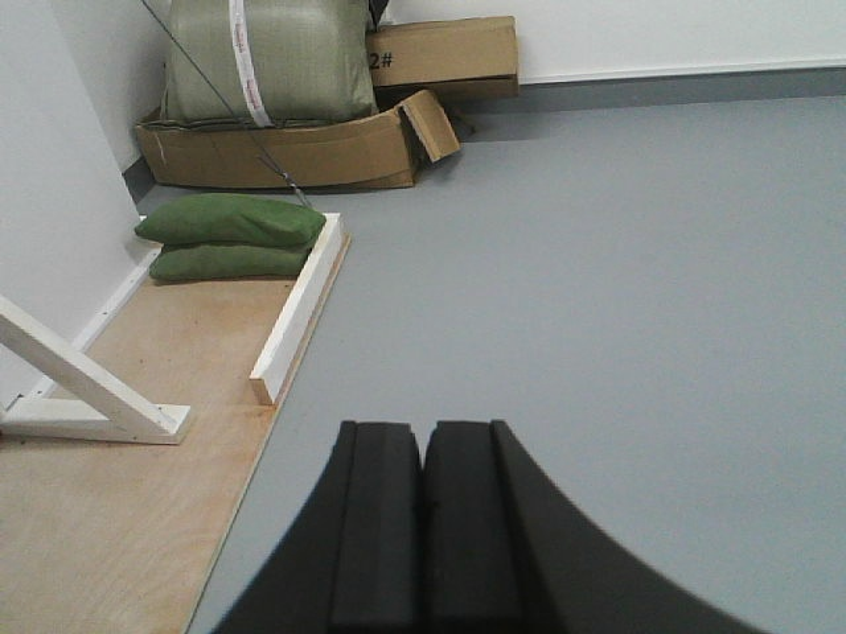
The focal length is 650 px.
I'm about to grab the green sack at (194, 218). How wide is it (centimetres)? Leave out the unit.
12.5

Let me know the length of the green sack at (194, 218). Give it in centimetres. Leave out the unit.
45.8

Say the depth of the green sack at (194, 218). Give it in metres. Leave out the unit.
1.710

